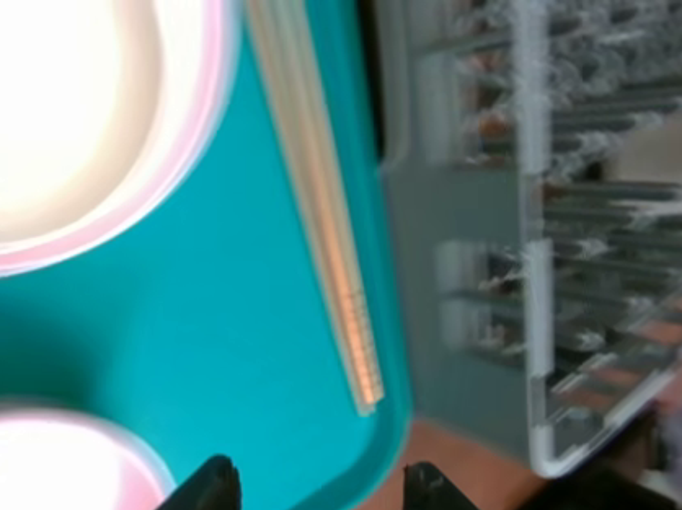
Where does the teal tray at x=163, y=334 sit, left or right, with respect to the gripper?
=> left
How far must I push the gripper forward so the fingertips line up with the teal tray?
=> approximately 13.5cm
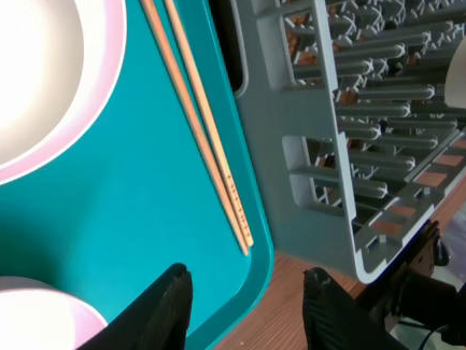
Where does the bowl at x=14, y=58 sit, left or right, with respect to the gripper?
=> left
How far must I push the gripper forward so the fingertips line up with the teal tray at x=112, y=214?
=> approximately 12.3cm
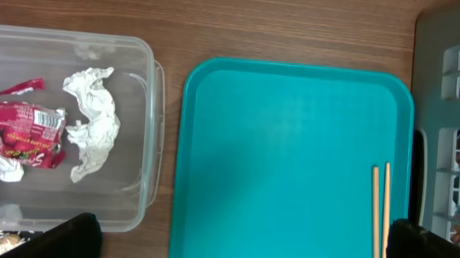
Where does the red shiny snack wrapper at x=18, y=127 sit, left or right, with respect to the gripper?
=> left
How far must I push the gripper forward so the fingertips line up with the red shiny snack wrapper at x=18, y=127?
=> approximately 24.0cm
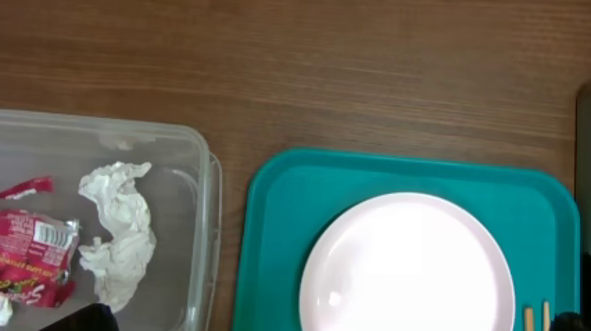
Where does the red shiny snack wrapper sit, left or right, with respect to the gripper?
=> left
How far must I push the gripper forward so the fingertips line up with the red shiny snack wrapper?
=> approximately 22.8cm
